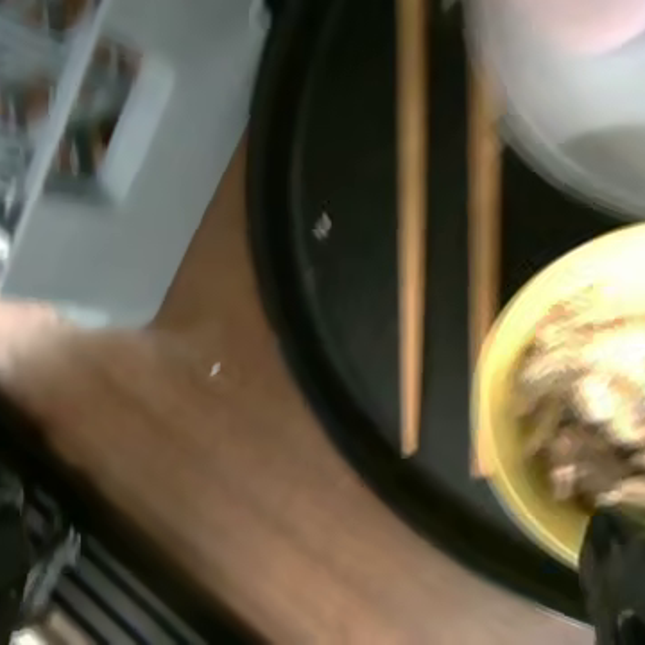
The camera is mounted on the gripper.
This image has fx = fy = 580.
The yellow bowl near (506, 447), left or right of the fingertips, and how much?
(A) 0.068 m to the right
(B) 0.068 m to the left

A

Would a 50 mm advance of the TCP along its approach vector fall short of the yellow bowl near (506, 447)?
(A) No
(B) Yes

B

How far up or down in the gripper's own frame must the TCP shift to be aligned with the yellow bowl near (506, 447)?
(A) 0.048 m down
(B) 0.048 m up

A

